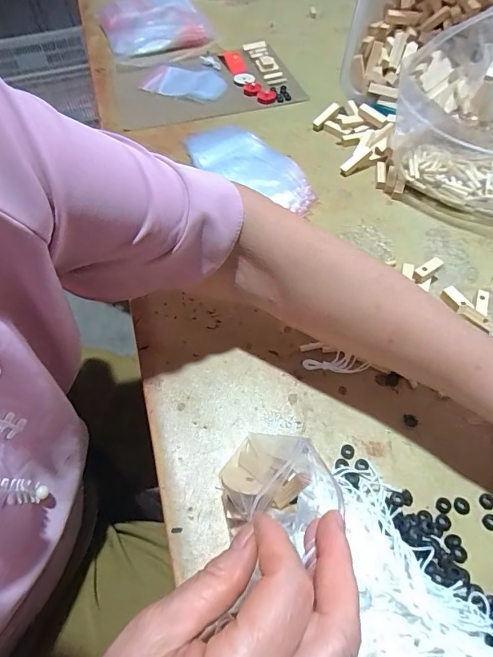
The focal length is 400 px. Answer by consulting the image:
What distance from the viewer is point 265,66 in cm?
65.5

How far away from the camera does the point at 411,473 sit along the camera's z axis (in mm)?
304

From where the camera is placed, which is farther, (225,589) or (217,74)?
(217,74)

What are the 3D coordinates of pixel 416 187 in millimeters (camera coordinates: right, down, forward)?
(201, -167, 480)

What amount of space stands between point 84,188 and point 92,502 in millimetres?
366

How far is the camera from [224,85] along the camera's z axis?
0.641m

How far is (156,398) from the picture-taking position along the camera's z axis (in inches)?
13.22

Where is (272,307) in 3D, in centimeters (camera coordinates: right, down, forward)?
(2.0, -1.7, 31.0)

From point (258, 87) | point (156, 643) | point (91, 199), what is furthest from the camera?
point (258, 87)

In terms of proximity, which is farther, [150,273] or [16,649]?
[16,649]

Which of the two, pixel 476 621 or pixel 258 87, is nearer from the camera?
pixel 476 621

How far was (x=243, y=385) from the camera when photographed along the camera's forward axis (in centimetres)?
34.9

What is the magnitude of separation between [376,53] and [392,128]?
0.373 ft

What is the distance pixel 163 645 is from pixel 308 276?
8.43 inches

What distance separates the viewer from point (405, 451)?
31.4 centimetres

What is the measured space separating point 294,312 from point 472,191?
1.021ft

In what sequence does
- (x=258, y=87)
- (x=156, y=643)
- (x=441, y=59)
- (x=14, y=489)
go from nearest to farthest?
(x=156, y=643), (x=14, y=489), (x=441, y=59), (x=258, y=87)

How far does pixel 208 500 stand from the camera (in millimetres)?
291

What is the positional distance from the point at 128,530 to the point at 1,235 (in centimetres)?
37.1

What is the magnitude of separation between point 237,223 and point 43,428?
0.679 ft

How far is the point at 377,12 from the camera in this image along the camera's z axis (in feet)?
1.808

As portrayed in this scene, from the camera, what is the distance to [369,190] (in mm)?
494

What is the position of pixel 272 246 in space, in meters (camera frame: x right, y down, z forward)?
(0.018, -0.058, 0.286)
